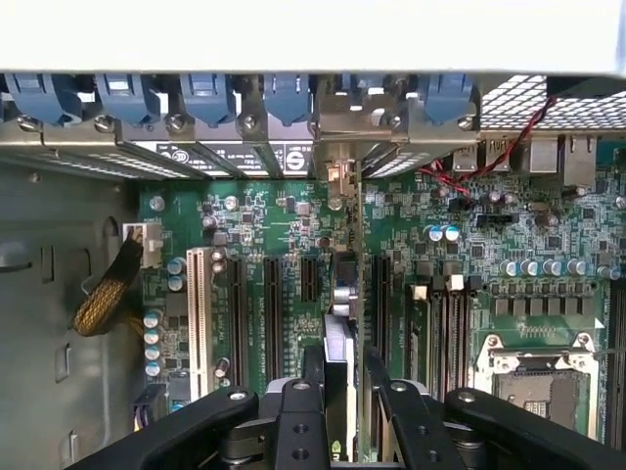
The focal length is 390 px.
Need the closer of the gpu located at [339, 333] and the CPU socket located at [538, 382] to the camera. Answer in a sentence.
Of the gpu located at [339, 333] and the CPU socket located at [538, 382], nearest the camera position is the gpu.
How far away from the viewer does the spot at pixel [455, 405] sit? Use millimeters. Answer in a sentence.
The camera is separated from the spot at pixel [455, 405] by 98mm.
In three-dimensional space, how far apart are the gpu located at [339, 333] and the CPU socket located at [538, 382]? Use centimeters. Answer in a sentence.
The actual distance between the gpu located at [339, 333] and the CPU socket located at [538, 382] is close to 15.8cm.
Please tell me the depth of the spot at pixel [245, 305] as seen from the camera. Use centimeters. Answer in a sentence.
The spot at pixel [245, 305] is at a depth of 21.9cm.
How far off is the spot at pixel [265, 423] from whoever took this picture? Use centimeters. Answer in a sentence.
The distance from the camera to the spot at pixel [265, 423] is 9.5cm.
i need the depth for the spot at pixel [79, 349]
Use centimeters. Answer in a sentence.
The camera is separated from the spot at pixel [79, 349] by 17.1cm.
